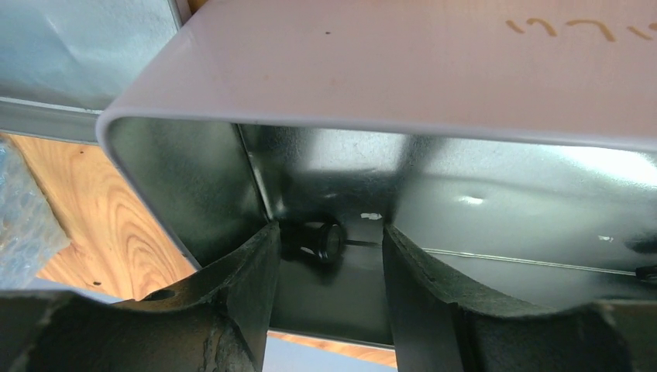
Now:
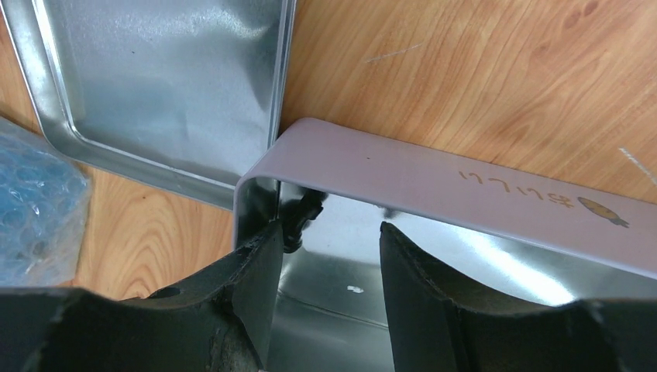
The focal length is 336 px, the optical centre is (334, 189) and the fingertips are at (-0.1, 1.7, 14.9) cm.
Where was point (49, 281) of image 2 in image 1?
[32, 258]
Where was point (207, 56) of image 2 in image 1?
out of view
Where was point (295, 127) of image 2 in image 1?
[206, 8]
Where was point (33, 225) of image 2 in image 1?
out of view
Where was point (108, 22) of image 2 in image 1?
out of view
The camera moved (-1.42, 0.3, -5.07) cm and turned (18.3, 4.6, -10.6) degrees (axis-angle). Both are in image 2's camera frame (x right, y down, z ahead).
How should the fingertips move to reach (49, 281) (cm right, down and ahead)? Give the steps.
Match in image 1: (32, 258)
Lens distortion: small
Without the rotation = (32, 258) rotated by (-18.3, -4.6, 10.6) degrees = (-77, 318)
Disparity in x = -77 - 49 = -126 px
Pixels from centre = -77 - 334 = -411 px
Depth = (focal length · move right - pixels from centre · move ahead) / disparity = (336 · (-1.42) - (-411) · (-5.07)) / (-126) = (-477.12 - 2083.77) / (-126) = -2560.89 / (-126) = 20.3 cm
Right of the camera ≈ -17.5 cm
Down from the camera ≈ 5.7 cm
Offset = (right, down, depth) - fingertips = (-17.5, 5.7, 20.3) - (-0.1, 1.7, 14.9) = (-17.4, 4.0, 5.4) cm
Would closing now pinch that exact spot? no
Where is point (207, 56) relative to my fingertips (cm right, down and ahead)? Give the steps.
Match in image 1: out of view, so can't triangulate
Depth by eye ≈ 13.7 cm
Right of the camera = (x - centre x) · depth / focal length = (207 - 334) · 13.7 / 336 = -5.2 cm
Down from the camera = (y - centre y) · depth / focal length = (56 - 189) · 13.7 / 336 = -5.4 cm
Offset = (right, down, depth) - fingertips = (-5.2, -5.4, 13.7) - (-0.1, 1.7, 14.9) = (-5.1, -7.1, -1.2) cm
Would closing now pinch that exact spot? no
